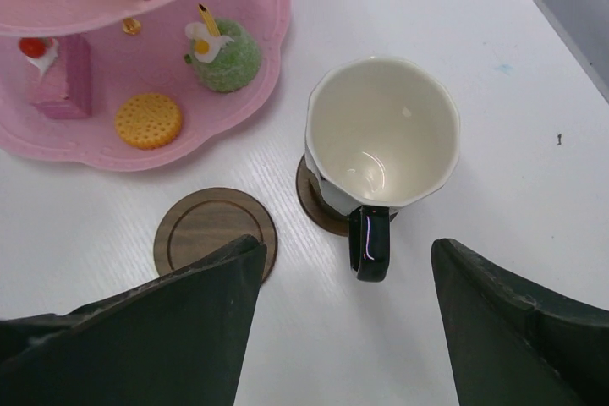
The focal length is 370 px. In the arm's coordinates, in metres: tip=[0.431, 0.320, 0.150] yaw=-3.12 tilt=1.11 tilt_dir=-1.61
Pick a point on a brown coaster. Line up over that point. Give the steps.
Brown coaster: pixel (217, 215)
Going straight down, the gripper lands at: (326, 266)
Error right in the picture ≈ -0.084 m
Error up in the picture ≈ 0.037 m
Picture right, in the arm's axes = (cos(yaw), sin(yaw)) = (cos(-3.12), sin(-3.12)) = (-1.000, -0.022)
Picture up, in the arm's axes = (-sin(yaw), cos(yaw)) = (0.022, -1.000)
Move = error right · picture right + error up · picture up = -0.084 · (-1.000, -0.022) + 0.037 · (0.022, -1.000) = (0.085, -0.035) m
Target = tip + move = (0.431, 0.320) + (0.085, -0.035) = (0.516, 0.285) m
Distance to move = √(0.085² + (-0.035)²) = 0.092 m
Already lined up (within 0.02 m)? 0.092 ≥ 0.02, so no
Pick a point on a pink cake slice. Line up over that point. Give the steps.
Pink cake slice: pixel (58, 90)
Going straight down, the gripper lands at: (326, 266)
Error right in the picture ≈ -0.193 m
Error up in the picture ≈ 0.115 m
Picture right, in the arm's axes = (cos(yaw), sin(yaw)) = (cos(-3.12), sin(-3.12)) = (-1.000, -0.022)
Picture up, in the arm's axes = (-sin(yaw), cos(yaw)) = (0.022, -1.000)
Move = error right · picture right + error up · picture up = -0.193 · (-1.000, -0.022) + 0.115 · (0.022, -1.000) = (0.196, -0.111) m
Target = tip + move = (0.431, 0.320) + (0.196, -0.111) = (0.627, 0.209) m
Distance to move = √(0.196² + (-0.111)²) = 0.225 m
Already lined up (within 0.02 m)? 0.225 ≥ 0.02, so no
